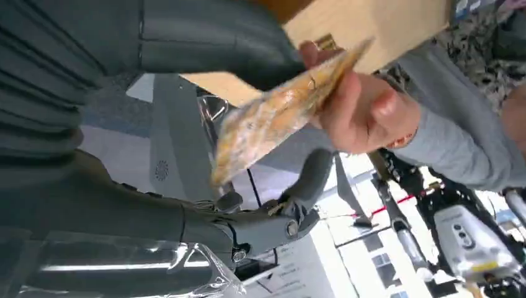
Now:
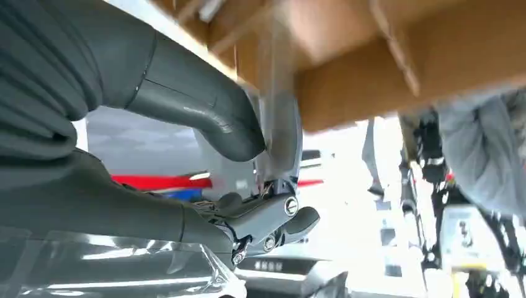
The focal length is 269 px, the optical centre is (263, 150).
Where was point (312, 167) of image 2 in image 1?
hidden
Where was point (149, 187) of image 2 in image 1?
hidden
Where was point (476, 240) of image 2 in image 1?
[476, 239]
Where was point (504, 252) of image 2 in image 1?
[507, 244]
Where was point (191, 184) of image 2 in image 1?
hidden
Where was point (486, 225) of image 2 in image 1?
[480, 221]
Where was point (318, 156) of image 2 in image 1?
hidden
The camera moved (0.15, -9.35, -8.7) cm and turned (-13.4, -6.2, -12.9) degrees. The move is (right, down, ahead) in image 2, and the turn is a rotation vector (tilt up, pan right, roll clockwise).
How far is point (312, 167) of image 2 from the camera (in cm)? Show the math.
Match in image 1: hidden, so can't triangulate
Depth by eye ≈ 560.9 cm
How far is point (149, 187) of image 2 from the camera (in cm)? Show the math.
Match in image 1: hidden, so can't triangulate
Depth by eye ≈ 94.9 cm
